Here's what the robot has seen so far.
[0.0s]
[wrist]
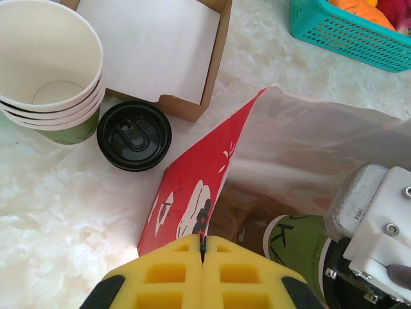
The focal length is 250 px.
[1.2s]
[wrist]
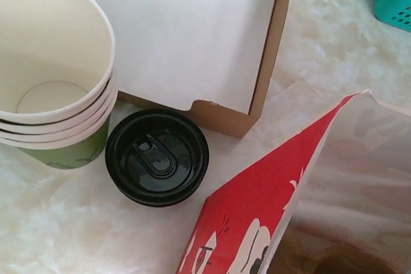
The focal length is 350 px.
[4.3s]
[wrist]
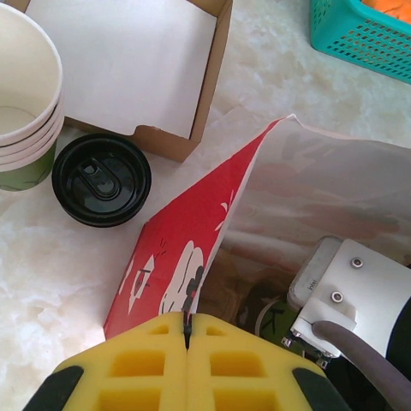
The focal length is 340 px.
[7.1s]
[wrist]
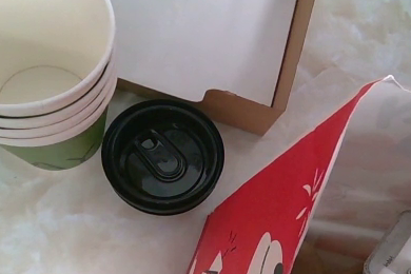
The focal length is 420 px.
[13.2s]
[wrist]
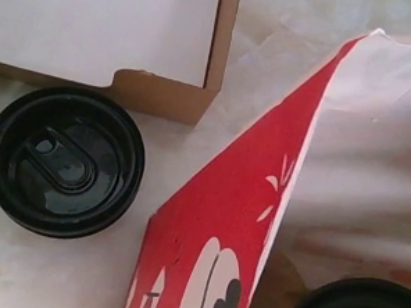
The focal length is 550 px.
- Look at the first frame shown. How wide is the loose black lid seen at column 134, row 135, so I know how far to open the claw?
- ~3.5 inches.
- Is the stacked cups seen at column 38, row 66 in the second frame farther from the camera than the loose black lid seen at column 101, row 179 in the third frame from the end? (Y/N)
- N.
